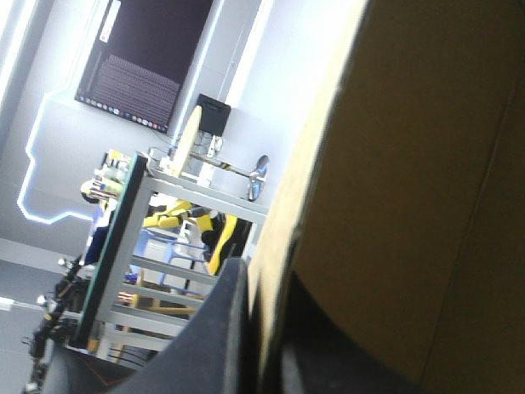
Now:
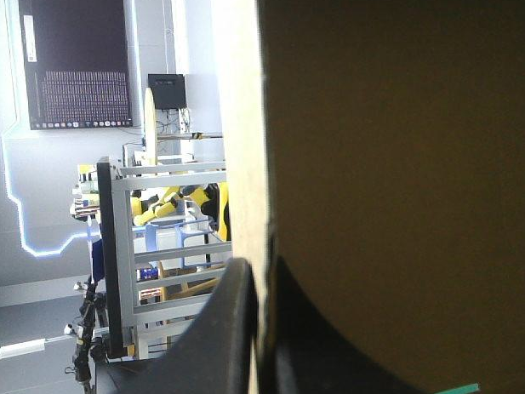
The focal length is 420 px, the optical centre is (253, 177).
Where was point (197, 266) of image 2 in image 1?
[173, 289]
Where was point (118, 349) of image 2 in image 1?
[82, 339]
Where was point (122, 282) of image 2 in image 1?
[114, 273]
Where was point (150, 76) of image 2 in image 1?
[201, 96]
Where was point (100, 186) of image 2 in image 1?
[132, 177]
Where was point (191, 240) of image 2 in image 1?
[178, 261]
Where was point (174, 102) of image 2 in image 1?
[213, 128]
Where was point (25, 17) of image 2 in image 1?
[115, 1]
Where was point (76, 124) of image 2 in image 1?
[116, 111]
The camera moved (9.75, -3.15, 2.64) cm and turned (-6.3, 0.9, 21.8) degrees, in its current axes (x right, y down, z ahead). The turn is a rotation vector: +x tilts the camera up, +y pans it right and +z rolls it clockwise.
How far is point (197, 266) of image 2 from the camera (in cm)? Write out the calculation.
In image 1: (173, 289)
Lens distortion: small
With the camera's turn undone = (173, 289) rotated by (6.3, -0.9, -21.8) degrees = (206, 264)
Disparity in x = 206 − 197 = 9 px, too small to triangulate
Depth by eye ≈ 559.7 cm
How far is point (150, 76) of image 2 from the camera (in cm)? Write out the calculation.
In image 1: (201, 96)
Lens distortion: small
With the camera's turn undone = (201, 96) rotated by (6.3, -0.9, -21.8) degrees = (157, 75)
Disparity in x = 157 − 150 = 7 px, too small to triangulate
Depth by eye ≈ 663.7 cm
